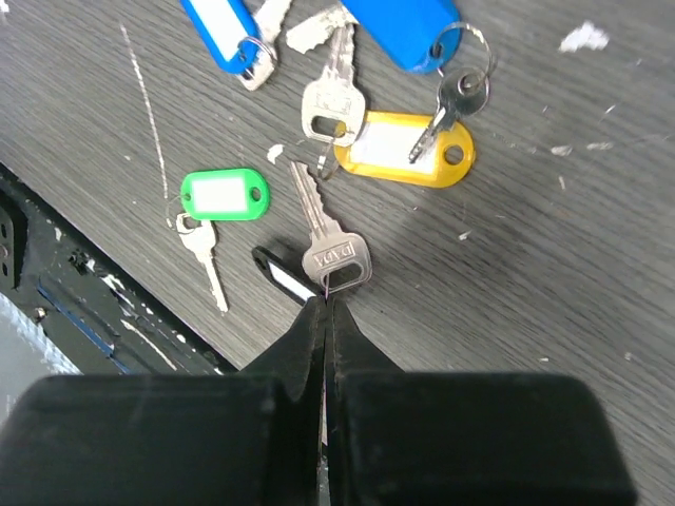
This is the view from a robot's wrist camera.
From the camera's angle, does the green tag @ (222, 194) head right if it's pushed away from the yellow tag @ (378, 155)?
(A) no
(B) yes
A
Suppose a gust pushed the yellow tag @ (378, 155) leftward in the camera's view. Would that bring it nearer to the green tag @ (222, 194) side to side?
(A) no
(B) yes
B
